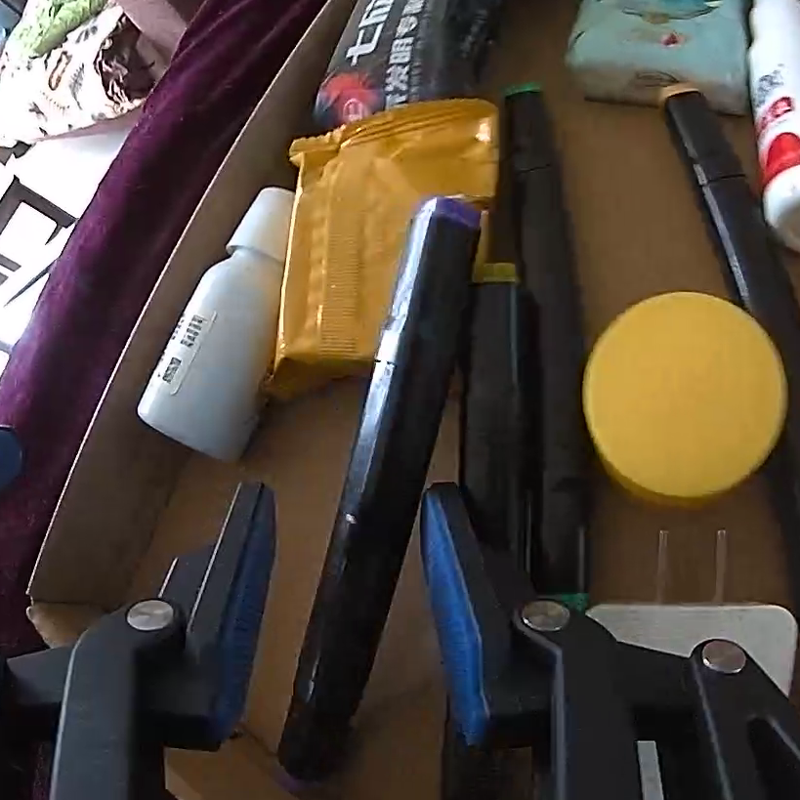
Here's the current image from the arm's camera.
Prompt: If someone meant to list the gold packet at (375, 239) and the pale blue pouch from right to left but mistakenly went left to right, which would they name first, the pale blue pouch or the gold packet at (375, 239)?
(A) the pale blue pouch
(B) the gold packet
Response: B

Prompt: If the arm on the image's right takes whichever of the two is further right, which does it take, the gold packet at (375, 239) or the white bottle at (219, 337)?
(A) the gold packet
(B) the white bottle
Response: A

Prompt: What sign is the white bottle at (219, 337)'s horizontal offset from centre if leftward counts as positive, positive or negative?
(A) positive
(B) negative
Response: A

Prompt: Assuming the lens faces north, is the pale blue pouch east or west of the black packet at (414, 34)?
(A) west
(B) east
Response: B

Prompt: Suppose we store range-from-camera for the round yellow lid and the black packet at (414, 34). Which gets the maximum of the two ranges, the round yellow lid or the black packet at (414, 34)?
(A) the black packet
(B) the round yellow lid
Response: A

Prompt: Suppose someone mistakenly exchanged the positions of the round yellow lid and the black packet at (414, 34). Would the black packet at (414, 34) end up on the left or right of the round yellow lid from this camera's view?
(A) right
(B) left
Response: A

